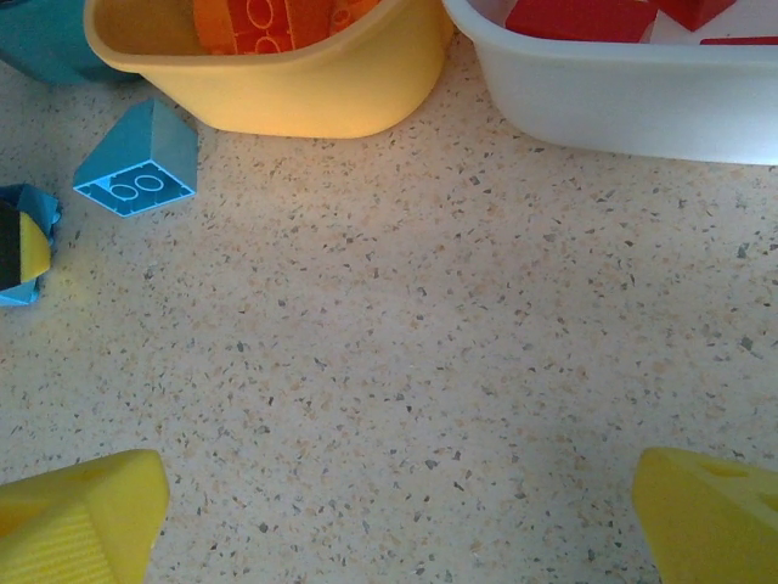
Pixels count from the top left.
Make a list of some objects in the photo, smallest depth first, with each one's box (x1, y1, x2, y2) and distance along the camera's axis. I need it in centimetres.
1. white plastic bin: [444, 0, 778, 164], 13.1 cm
2. yellow plastic bin: [85, 0, 453, 137], 17.5 cm
3. blue toy block: [73, 99, 198, 217], 21.9 cm
4. black and yellow block: [0, 202, 51, 291], 22.9 cm
5. blue toy block: [0, 0, 139, 84], 24.9 cm

